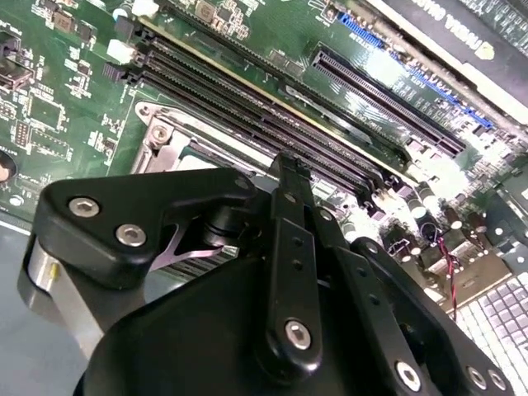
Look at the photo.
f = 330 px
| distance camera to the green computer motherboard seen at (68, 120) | 6.8 inches |
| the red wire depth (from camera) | 7.3 inches |
